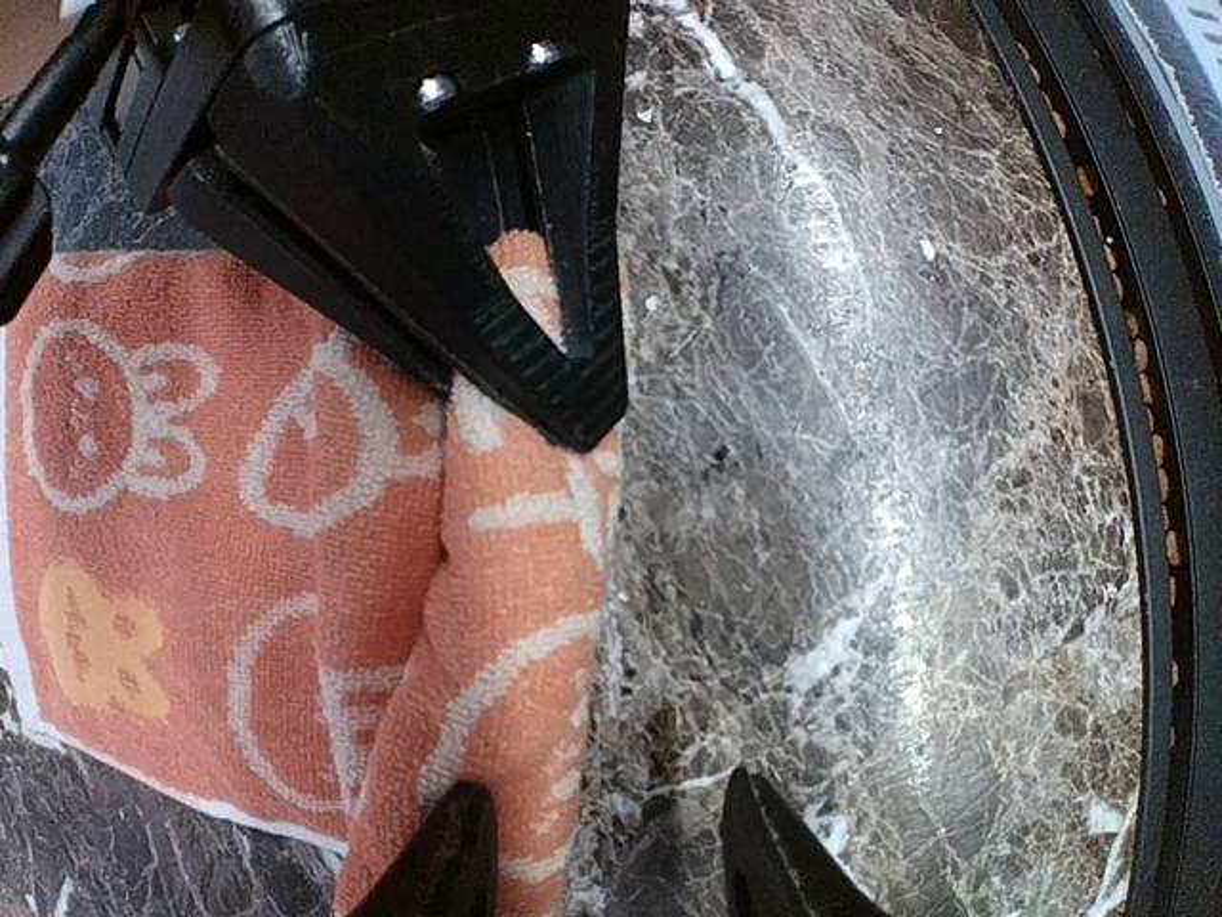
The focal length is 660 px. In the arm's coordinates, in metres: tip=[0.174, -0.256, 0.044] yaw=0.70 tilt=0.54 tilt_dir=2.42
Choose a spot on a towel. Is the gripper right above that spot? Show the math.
Towel: pixel (231, 554)
Where the gripper would land: (624, 743)
Gap right in the image ≈ -0.081 m
Gap up in the image ≈ 0.038 m
Image right, in the arm's axes = (cos(yaw), sin(yaw)) = (cos(0.70), sin(0.70)) = (0.765, 0.644)
Image up, in the arm's axes = (-sin(yaw), cos(yaw)) = (-0.644, 0.765)
Move = gap right × image right + gap up × image up = -0.081 × (0.765, 0.644) + 0.038 × (-0.644, 0.765) = (-0.086, -0.023) m
Goal = tip + move = (0.174, -0.256) + (-0.086, -0.023) = (0.088, -0.279) m
Length of the move = √((-0.086)² + (-0.023)²) = 0.089 m
Lined up (within 0.02 m)? 0.089 ≥ 0.02, so no
